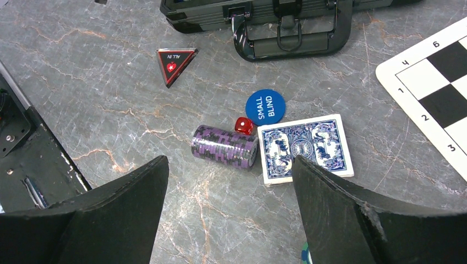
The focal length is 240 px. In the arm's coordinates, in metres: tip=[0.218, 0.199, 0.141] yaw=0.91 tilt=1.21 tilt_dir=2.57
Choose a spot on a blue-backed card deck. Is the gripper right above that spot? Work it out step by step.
Blue-backed card deck: pixel (310, 137)
Where the gripper would land: (258, 182)
Offset right in the image ≈ 0.060 m
Offset up in the image ≈ 0.043 m
Image right, in the arm's axes = (cos(yaw), sin(yaw)) = (cos(0.91), sin(0.91)) = (0.614, 0.790)
Image up, in the arm's axes = (-sin(yaw), cos(yaw)) = (-0.790, 0.614)
Move = offset right × image right + offset up × image up = 0.060 × (0.614, 0.790) + 0.043 × (-0.790, 0.614) = (0.003, 0.074) m
Target = tip + move = (0.218, 0.199) + (0.003, 0.074) = (0.221, 0.273) m
Length of the move = √(0.003² + 0.074²) = 0.074 m
Lined up (within 0.02 m)? 0.074 ≥ 0.02, so no
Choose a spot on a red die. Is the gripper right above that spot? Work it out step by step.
Red die: pixel (244, 125)
Where the gripper would land: (258, 182)
Offset right in the image ≈ -0.011 m
Offset up in the image ≈ 0.063 m
Image right, in the arm's axes = (cos(yaw), sin(yaw)) = (cos(0.91), sin(0.91)) = (0.614, 0.790)
Image up, in the arm's axes = (-sin(yaw), cos(yaw)) = (-0.790, 0.614)
Move = offset right × image right + offset up × image up = -0.011 × (0.614, 0.790) + 0.063 × (-0.790, 0.614) = (-0.057, 0.030) m
Target = tip + move = (0.218, 0.199) + (-0.057, 0.030) = (0.161, 0.229) m
Length of the move = √((-0.057)² + 0.030²) = 0.064 m
Lined up (within 0.02 m)? 0.064 ≥ 0.02, so no
